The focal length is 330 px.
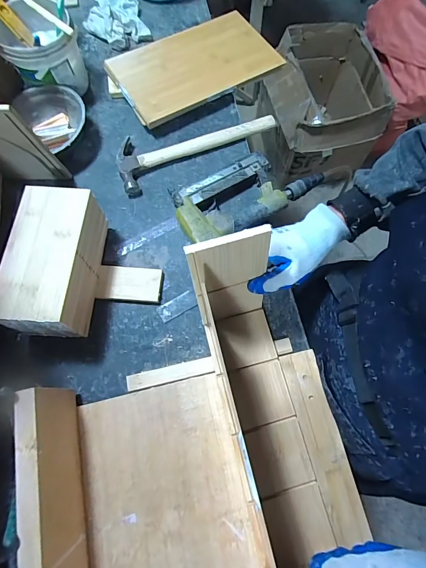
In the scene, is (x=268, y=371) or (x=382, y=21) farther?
(x=382, y=21)

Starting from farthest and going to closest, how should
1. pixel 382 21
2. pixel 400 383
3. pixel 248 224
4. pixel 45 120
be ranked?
pixel 382 21 > pixel 45 120 > pixel 248 224 > pixel 400 383

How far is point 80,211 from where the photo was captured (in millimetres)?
441

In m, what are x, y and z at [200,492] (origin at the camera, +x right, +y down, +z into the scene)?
(-0.014, 0.252, 0.417)

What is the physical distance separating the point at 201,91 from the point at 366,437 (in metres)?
0.60

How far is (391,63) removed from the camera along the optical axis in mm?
1225

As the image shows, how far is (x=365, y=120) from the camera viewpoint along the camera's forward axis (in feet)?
3.69

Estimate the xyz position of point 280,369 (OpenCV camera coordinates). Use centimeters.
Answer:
(9.3, 11.6, 45.4)

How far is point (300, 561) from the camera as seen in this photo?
1.267ft

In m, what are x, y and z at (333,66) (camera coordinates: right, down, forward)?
(0.519, -0.933, 1.340)

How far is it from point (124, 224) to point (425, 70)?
1282 mm

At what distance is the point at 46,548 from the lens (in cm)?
33.4

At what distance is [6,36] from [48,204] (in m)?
0.32

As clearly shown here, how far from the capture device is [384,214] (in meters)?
0.37

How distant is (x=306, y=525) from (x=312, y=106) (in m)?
1.22

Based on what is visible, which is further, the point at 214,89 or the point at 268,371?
the point at 214,89

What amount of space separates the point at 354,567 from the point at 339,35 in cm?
156.1

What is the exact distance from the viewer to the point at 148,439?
437 mm

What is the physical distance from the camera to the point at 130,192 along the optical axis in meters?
0.55

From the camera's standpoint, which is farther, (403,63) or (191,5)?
(403,63)

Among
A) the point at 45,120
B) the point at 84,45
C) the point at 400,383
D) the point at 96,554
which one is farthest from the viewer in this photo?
the point at 84,45

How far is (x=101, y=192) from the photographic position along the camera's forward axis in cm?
55.9

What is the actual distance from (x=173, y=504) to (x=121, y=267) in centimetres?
32.1
